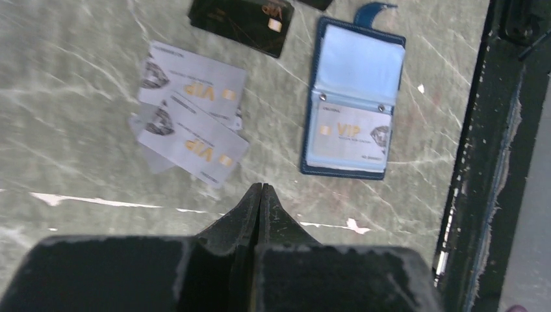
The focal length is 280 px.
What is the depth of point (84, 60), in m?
0.230
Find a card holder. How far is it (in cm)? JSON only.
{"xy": [358, 52], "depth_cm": 28.4}
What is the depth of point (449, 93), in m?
0.337
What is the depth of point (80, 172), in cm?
23.7
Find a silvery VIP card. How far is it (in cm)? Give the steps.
Position in the image: (184, 134)
Opposite edges: (155, 114), (233, 168)
Size in pixels = √((233 − 155)² + (168 − 114)²) = 95 px
Actual size ≈ 8.5 cm
Depth = focal length × actual size / size in pixels = 280 × 8.5 / 95 = 25.1 cm
